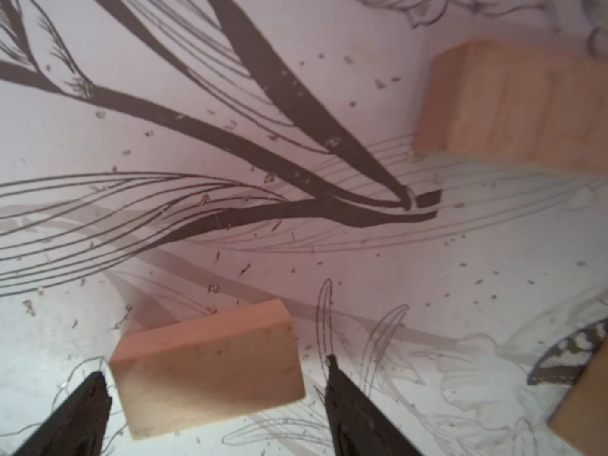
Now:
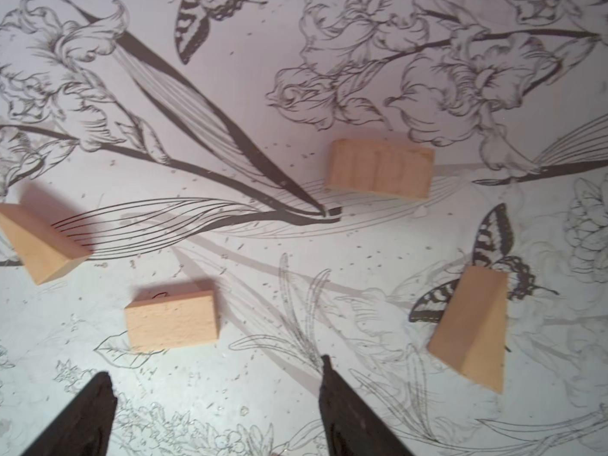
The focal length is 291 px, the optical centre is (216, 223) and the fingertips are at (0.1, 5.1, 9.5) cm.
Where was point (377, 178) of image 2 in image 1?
[543, 132]
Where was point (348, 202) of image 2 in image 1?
[454, 181]
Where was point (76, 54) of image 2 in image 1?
out of view
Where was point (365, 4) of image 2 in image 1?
out of view
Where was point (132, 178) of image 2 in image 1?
[8, 129]
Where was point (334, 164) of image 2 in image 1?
[459, 100]
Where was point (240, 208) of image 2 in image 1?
[245, 194]
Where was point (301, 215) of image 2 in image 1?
[364, 208]
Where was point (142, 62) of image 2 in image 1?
out of view
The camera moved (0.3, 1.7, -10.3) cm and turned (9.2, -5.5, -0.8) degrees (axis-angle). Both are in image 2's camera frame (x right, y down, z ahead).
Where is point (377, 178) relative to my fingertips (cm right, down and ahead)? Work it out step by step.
In image 1: (543, 132)
Lens distortion: small
Corrected for the turn = (543, 132) rotated by (-9.2, 5.5, 0.8) degrees = (600, 178)
Parallax in x = 600 − 377 = 223 px
Pixels from centre = 600 − 216 = 384 px
Depth = (focal length × move right − pixels from centre × move ahead) ÷ parallax = (291 × 0.3 − 384 × (-10.3)) ÷ 223 = (87.3 − (-3955.2)) ÷ 223 = 4042.5 ÷ 223 = 18.1 cm
Right of the camera = (x − centre x) × depth ÷ focal length = (377 − 216) × 18.1 ÷ 291 = 10.0 cm
Down from the camera = (y − centre y) × depth ÷ focal length = (178 − 223) × 18.1 ÷ 291 = -2.8 cm
Offset = (right, down, depth) − fingertips = (10.0, -2.8, 18.1) − (0.1, 5.1, 9.5) = (9.9, -7.9, 8.6) cm
Between the fingers? no
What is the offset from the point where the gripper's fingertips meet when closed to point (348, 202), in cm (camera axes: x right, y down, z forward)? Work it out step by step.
In image 1: (454, 181)
Lens distortion: small
Corrected for the turn = (454, 181) rotated by (-9.2, 5.5, 0.8) degrees = (502, 230)
Parallax in x = 502 − 348 = 154 px
Pixels from centre = 502 − 216 = 286 px
Depth = (focal length × move right − pixels from centre × move ahead) ÷ parallax = (291 × 0.3 − 286 × (-10.3)) ÷ 154 = (87.3 − (-2945.8)) ÷ 154 = 3033.1 ÷ 154 = 19.7 cm
Right of the camera = (x − centre x) × depth ÷ focal length = (348 − 216) × 19.7 ÷ 291 = 8.9 cm
Down from the camera = (y − centre y) × depth ÷ focal length = (202 − 223) × 19.7 ÷ 291 = -1.4 cm
Offset = (right, down, depth) − fingertips = (8.9, -1.4, 19.7) − (0.1, 5.1, 9.5) = (8.8, -6.5, 10.2) cm
Between the fingers? no
